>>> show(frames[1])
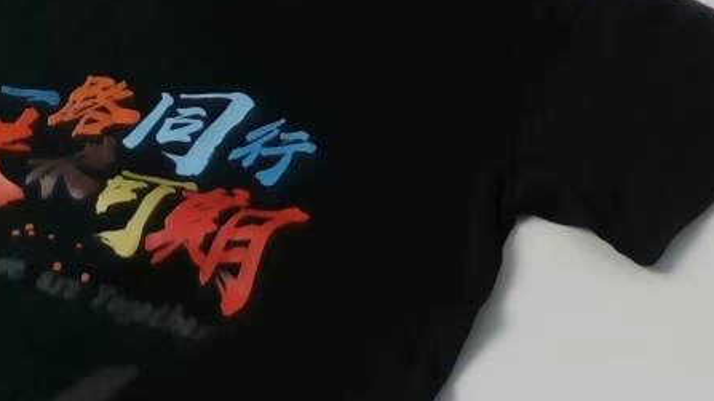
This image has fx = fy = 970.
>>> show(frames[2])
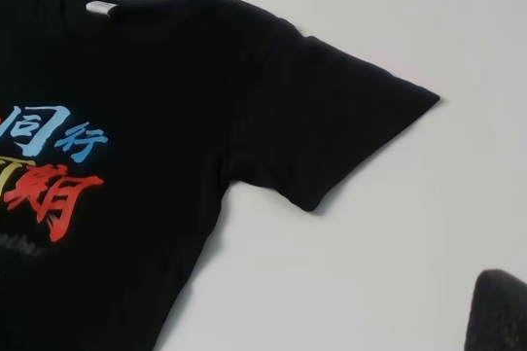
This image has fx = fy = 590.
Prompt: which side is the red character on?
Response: left

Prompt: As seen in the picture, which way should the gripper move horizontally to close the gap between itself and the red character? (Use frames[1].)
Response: left

